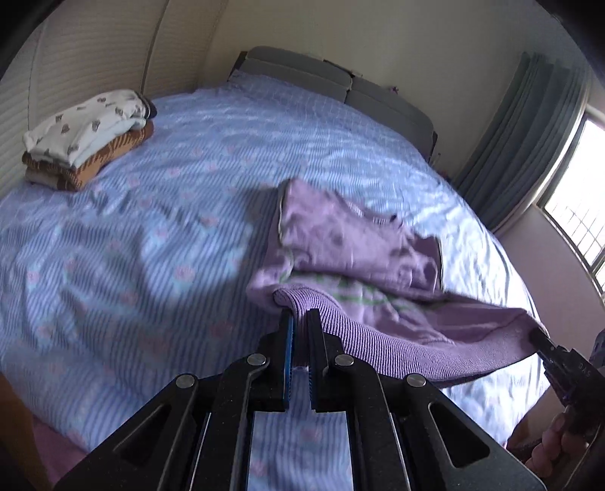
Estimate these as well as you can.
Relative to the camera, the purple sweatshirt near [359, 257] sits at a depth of 300 mm.
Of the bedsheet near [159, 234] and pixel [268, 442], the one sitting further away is the bedsheet near [159, 234].
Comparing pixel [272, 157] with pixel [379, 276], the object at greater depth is pixel [272, 157].
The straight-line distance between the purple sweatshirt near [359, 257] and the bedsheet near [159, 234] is 253 mm.
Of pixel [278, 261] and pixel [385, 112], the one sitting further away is pixel [385, 112].
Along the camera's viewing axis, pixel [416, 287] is 329 mm out.
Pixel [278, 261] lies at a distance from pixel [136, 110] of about 389 mm.
